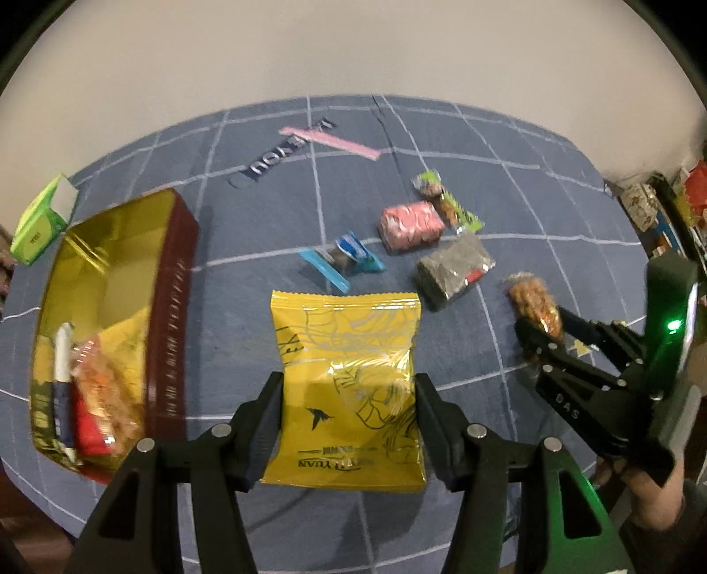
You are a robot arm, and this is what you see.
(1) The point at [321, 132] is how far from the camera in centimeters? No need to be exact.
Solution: The camera sees the point at [321, 132] at a depth of 28 cm.
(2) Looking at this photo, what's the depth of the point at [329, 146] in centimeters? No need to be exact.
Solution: The estimated depth of the point at [329, 146] from the camera is 27 cm.
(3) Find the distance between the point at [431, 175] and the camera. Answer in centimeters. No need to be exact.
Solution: In this image, the depth of the point at [431, 175] is roughly 24 cm.
